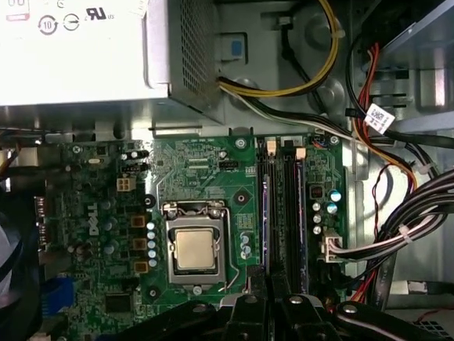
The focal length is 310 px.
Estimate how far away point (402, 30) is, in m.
0.173
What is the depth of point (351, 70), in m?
0.243
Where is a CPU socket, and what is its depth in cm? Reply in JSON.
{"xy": [195, 223], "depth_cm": 24.1}
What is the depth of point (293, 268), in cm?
23.5
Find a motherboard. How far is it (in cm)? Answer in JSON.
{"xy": [160, 223], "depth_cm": 24.6}
